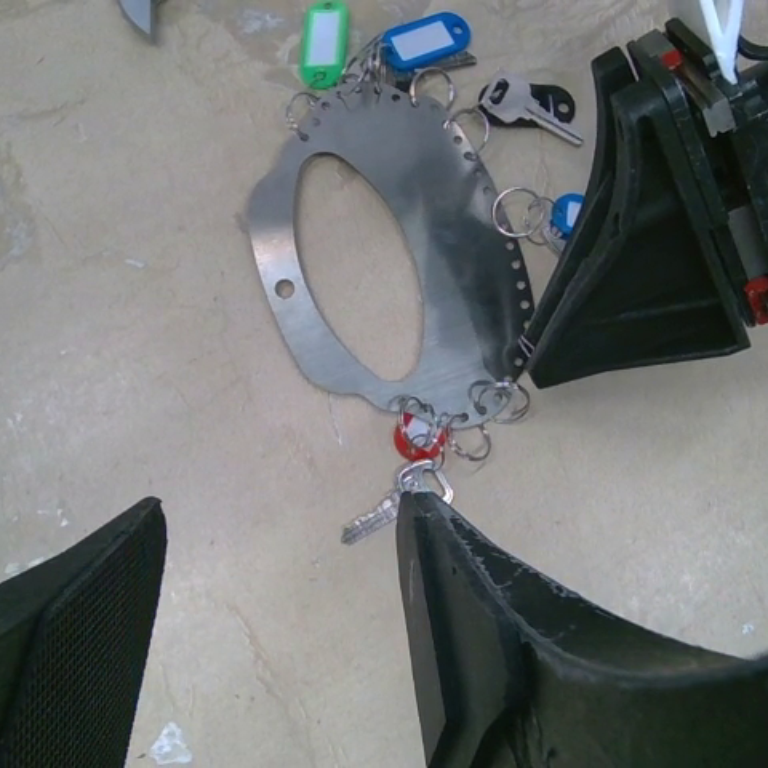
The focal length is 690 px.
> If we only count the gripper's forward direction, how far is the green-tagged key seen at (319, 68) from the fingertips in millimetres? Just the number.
262
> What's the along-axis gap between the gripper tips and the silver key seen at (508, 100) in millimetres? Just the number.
247
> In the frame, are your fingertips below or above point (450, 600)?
Above
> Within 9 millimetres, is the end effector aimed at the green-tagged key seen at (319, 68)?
No
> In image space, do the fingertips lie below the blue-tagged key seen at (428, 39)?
Yes
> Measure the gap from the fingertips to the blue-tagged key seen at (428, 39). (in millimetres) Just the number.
279
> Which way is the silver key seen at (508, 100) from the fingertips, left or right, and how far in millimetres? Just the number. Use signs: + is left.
-97
